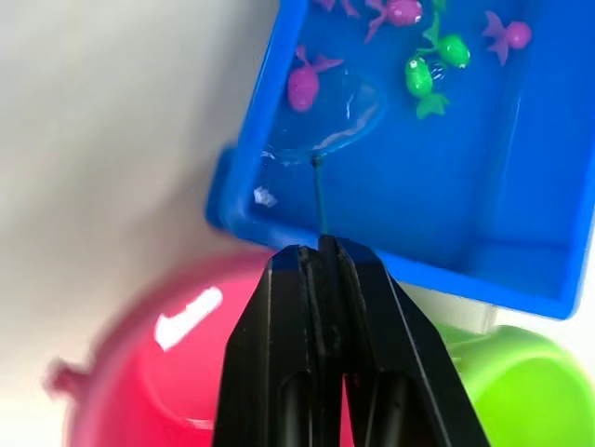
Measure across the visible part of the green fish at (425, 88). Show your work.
Actual size ≈ 3.5 cm
Edges: (414, 56), (434, 112)
Apparent size = √((434 − 414)² + (112 − 56)²) = 59 px
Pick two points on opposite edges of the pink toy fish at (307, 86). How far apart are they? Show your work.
Actual size ≈ 3.5 cm
Edges: (299, 111), (319, 55)
Apparent size = √((319 − 299)² + (111 − 55)²) = 59 px
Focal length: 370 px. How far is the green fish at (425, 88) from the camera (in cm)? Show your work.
Distance from the camera = focal length × actual size ÷ apparent size = 370 × 3.5 ÷ 59 = 21.9 cm
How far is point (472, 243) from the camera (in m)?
0.227
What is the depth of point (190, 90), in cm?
19.6
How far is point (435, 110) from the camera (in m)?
0.223
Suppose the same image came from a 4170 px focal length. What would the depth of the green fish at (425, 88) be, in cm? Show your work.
Distance from the camera = focal length × actual size ÷ apparent size = 4170 × 3.5 ÷ 59 = 247.4 cm
